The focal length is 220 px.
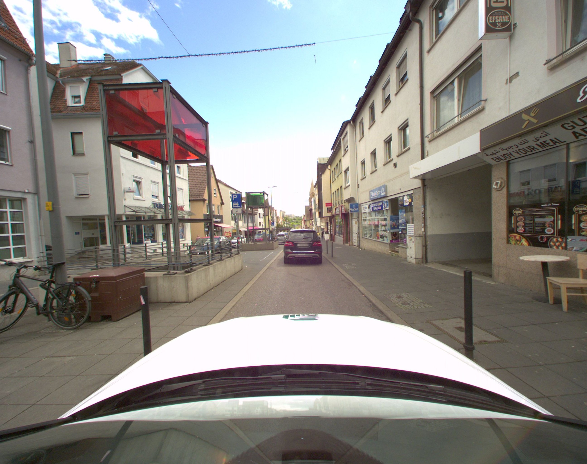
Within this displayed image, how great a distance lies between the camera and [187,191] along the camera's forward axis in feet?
80.4

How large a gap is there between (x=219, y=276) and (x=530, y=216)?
7.65 meters

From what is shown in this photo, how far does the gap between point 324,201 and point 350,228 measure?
13801 millimetres

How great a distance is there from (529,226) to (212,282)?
748 cm

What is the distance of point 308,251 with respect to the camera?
10145mm

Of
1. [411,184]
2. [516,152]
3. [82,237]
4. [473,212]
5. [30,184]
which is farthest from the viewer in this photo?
[82,237]

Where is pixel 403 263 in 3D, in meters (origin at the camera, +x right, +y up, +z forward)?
(4.13, -1.27, 8.58)

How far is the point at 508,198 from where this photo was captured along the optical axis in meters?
4.96

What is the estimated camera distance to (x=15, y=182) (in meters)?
9.66

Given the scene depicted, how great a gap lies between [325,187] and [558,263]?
29523 millimetres

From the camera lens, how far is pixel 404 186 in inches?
379

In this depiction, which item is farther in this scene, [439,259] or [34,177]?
[34,177]

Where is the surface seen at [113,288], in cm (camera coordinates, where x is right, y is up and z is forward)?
(-326, -100, 388)

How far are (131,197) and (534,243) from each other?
21048 millimetres

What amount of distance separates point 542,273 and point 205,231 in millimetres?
30241

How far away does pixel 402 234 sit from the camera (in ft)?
37.7

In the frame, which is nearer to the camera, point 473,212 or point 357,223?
point 473,212

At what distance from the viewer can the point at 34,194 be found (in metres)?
10.4

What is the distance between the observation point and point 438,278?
6.07 metres

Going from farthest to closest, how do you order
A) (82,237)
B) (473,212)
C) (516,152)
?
(82,237)
(473,212)
(516,152)

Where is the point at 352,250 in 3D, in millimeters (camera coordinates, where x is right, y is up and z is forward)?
(4000, -1397, 15890)

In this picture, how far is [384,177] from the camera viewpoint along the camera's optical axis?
11767mm
